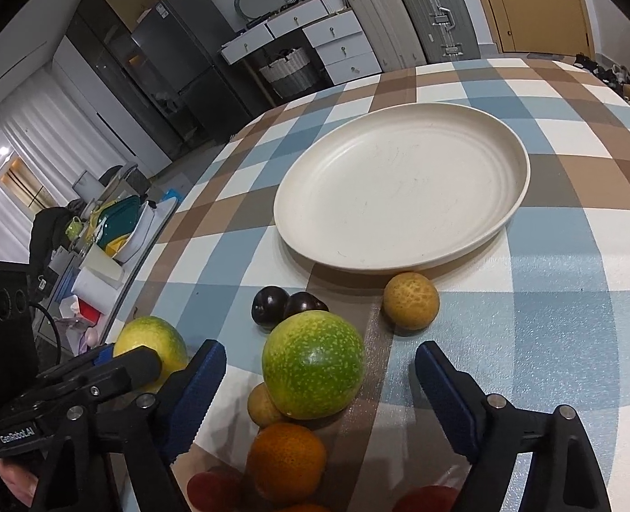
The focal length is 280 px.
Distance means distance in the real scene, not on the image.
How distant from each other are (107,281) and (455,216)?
2.497 feet

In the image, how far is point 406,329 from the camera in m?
0.130

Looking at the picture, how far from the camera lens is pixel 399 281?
0.128 metres

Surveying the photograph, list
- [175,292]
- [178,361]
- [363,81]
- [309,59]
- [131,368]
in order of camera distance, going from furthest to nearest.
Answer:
1. [309,59]
2. [363,81]
3. [175,292]
4. [178,361]
5. [131,368]

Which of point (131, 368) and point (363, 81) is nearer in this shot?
point (131, 368)

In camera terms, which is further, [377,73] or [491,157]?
[377,73]

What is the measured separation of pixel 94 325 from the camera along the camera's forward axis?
22.43 inches

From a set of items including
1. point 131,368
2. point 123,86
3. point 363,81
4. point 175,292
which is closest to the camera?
point 131,368

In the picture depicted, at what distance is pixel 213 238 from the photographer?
295 mm

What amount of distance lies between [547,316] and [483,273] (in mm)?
46

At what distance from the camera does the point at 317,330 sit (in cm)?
11.2

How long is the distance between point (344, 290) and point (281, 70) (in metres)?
1.916

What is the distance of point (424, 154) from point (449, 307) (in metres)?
0.139

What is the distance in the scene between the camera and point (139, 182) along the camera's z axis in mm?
1565

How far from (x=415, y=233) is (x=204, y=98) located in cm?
233.0

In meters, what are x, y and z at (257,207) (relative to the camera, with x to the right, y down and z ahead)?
(-0.062, -0.053, 0.290)

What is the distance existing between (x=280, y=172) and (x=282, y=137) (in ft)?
0.368

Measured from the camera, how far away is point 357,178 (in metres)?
0.231

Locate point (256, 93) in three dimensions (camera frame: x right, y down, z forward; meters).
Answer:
(-0.476, -1.315, 1.929)

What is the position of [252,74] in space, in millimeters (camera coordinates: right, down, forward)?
(-476, -1381, 1740)

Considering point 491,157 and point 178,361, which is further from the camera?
point 491,157

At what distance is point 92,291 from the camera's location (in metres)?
0.533

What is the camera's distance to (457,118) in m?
0.203
